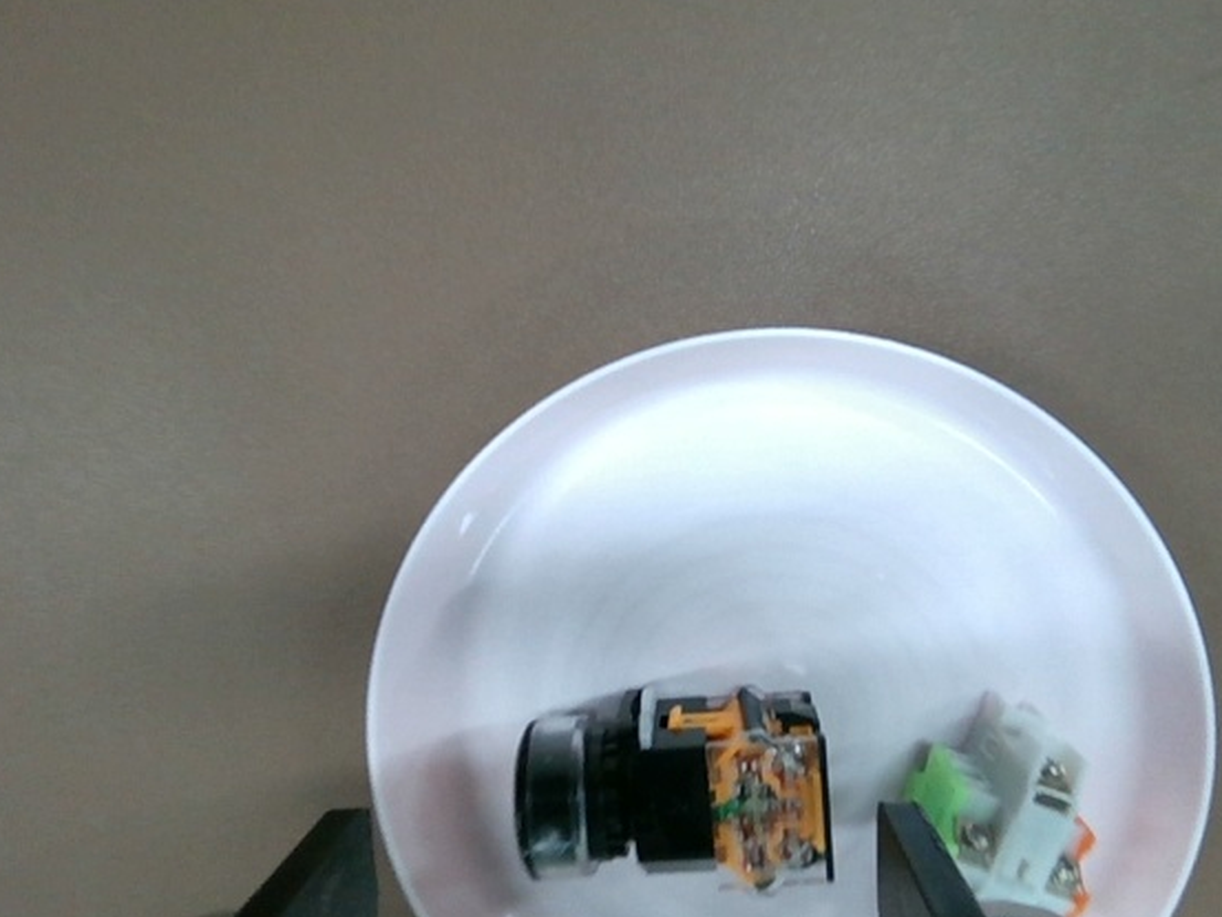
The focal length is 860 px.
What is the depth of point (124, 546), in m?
0.21
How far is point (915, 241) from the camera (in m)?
0.19
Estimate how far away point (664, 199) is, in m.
0.20
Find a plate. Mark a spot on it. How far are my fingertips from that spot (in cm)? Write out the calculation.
Where the fingertips would meet: pixel (624, 821), depth ≈ 16.4 cm
Plate: pixel (831, 515), depth ≈ 19.6 cm
Forward = object depth − fingertip depth = 19.6 − 16.4 = 3.2 cm
Right of the fingertips ≈ 4.5 cm
Down from the fingertips ≈ -5.8 cm
Total distance = √(forward² + right² + down²) = √(3.2² + 4.5² + (-5.8)²) = 8.0 cm
